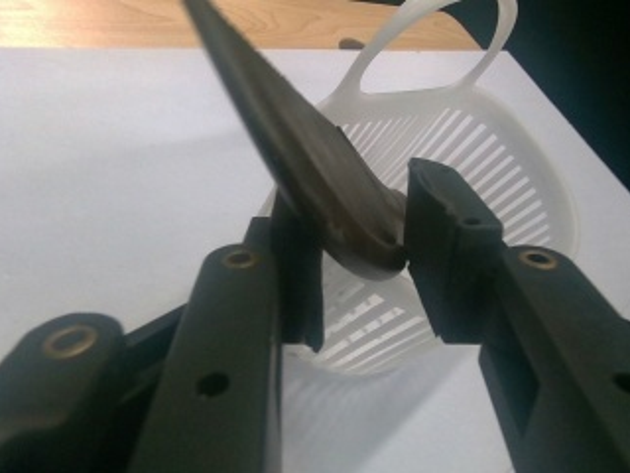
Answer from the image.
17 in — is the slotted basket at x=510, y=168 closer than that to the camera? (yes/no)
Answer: yes
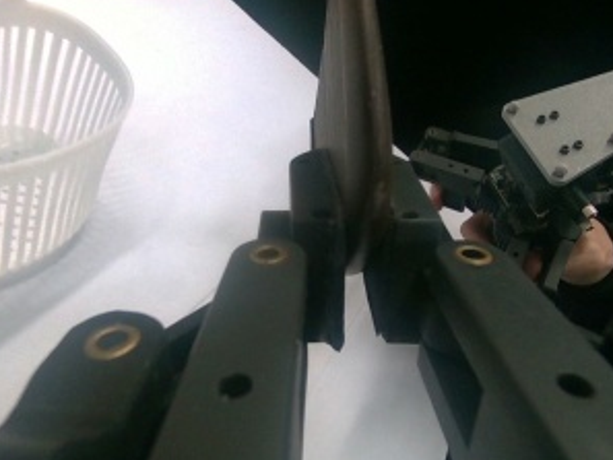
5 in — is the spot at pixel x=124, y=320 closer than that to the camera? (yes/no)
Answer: yes
